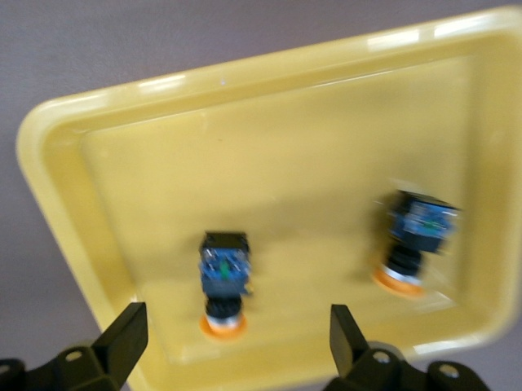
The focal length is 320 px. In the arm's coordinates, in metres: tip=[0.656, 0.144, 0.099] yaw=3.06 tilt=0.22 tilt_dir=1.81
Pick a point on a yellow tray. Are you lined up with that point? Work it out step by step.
Yellow tray: pixel (289, 147)
Spot straight below the gripper: (240, 248)
Error right in the image ≈ 0.039 m
Error up in the image ≈ 0.068 m
Image right, in the arm's axes = (cos(yaw), sin(yaw)) = (cos(3.06), sin(3.06)) = (-0.997, 0.082)
Image up, in the arm's axes = (-sin(yaw), cos(yaw)) = (-0.082, -0.997)
Move = error right × image right + error up × image up = 0.039 × (-0.997, 0.082) + 0.068 × (-0.082, -0.997) = (-0.044, -0.065) m
Target = tip + move = (0.656, 0.144) + (-0.044, -0.065) = (0.612, 0.079) m
Distance to move = √((-0.044)² + (-0.065)²) = 0.078 m
Lined up (within 0.02 m)? 0.078 ≥ 0.02, so no
